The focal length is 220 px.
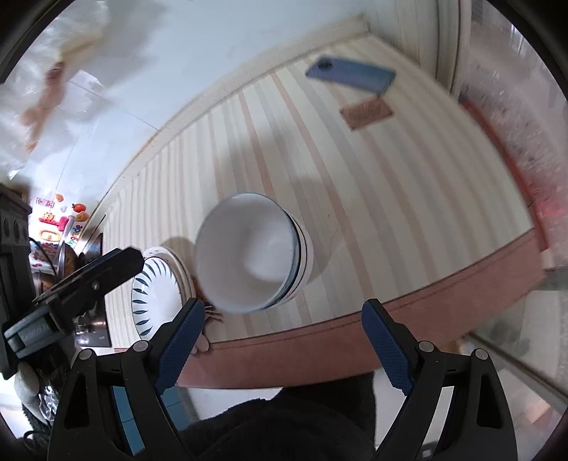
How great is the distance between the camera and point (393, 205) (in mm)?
245

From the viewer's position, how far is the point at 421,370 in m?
0.05

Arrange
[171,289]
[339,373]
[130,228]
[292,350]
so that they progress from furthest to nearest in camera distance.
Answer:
[130,228], [171,289], [292,350], [339,373]

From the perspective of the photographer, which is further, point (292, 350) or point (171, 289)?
point (171, 289)

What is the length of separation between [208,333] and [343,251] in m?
0.25

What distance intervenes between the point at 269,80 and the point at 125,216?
0.53 metres

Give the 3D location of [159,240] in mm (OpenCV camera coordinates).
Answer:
(-263, -1, 416)

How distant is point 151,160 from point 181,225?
276 mm

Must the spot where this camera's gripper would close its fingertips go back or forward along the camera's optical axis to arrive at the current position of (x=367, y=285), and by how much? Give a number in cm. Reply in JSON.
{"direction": "forward", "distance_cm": 11.4}

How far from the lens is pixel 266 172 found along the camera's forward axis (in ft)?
1.08

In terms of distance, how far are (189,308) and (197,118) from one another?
1.659 ft

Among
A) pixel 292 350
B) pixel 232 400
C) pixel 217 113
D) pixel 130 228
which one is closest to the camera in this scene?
pixel 292 350

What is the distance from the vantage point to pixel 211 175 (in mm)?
382

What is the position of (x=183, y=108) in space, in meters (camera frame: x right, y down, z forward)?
(-0.233, -0.313, 0.411)

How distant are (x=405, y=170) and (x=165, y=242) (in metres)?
0.44

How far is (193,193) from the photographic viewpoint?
1.290 feet

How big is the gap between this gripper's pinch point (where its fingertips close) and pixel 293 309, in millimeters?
156

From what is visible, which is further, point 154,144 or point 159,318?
point 154,144

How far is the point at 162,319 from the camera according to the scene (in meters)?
0.35

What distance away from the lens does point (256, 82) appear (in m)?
0.39

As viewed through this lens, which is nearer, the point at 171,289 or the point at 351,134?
the point at 351,134

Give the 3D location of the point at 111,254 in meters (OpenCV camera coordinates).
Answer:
(-0.111, 0.009, 0.110)

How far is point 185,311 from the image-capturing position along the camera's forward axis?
9.2cm

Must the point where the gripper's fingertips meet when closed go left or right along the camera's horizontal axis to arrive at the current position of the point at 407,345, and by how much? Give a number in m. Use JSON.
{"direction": "right", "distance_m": 0.047}

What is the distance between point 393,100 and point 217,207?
308 millimetres

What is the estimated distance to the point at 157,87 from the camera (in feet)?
1.06

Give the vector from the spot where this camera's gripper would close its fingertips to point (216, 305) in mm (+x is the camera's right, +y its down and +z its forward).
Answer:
(-66, 27, 74)
